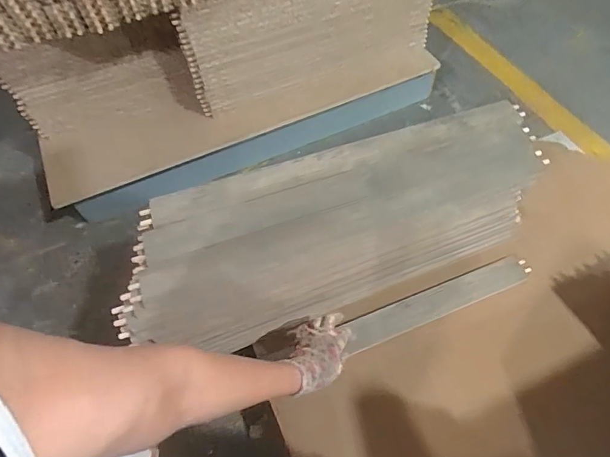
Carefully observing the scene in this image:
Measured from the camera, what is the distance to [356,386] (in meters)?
0.73

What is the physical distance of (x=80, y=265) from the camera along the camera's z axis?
3.507 ft

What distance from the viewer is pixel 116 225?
1.09 metres

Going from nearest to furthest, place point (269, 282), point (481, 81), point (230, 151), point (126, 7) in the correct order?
point (269, 282) → point (126, 7) → point (230, 151) → point (481, 81)

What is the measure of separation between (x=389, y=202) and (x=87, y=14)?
0.68 m

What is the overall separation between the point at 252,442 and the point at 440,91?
3.681 ft

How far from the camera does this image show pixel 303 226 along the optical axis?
619 millimetres

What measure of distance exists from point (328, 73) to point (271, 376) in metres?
0.85

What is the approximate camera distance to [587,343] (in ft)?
2.44

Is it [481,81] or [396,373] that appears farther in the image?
[481,81]

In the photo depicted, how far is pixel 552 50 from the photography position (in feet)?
4.85

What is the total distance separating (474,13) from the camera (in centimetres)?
147.5

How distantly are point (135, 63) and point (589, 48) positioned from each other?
150.9cm

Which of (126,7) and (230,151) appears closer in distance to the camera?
(126,7)

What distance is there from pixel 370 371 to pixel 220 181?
432mm

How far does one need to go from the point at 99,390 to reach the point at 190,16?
825 mm

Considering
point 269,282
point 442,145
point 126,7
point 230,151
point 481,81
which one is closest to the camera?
point 269,282

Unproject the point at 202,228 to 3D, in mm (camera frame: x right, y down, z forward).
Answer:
(-155, 0, 622)

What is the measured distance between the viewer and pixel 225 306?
62.5 centimetres

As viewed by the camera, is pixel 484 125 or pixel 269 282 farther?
pixel 484 125

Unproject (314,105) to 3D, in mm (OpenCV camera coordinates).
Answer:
(28, -336, 1110)

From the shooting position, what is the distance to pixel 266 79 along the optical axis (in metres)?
1.05

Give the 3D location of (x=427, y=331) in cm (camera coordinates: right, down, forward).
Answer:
(23.3, 19.7, 76.0)
